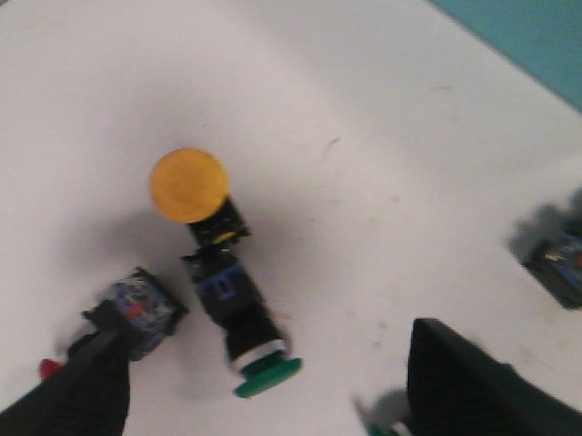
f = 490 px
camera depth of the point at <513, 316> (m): 0.272
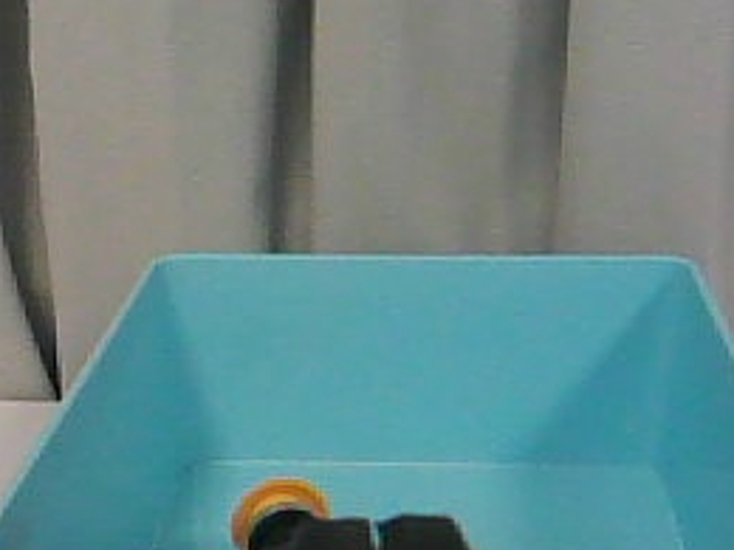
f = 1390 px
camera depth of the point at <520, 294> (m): 0.601
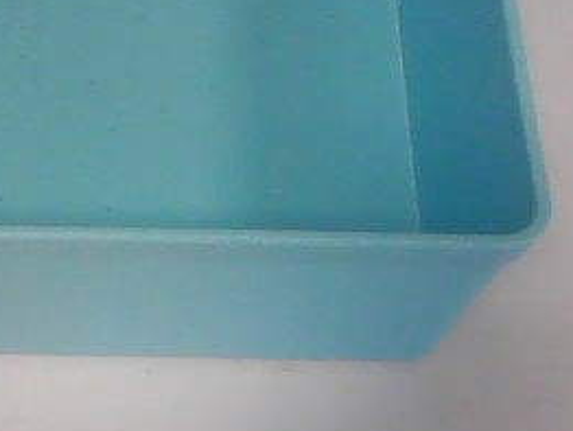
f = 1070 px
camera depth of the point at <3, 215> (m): 0.410
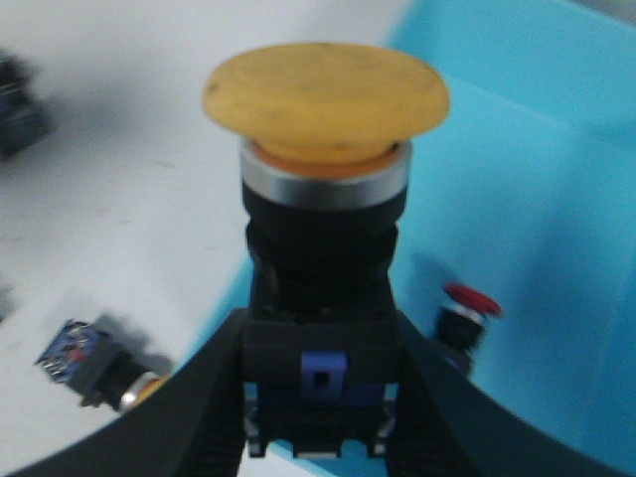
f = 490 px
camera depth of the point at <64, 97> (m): 0.399
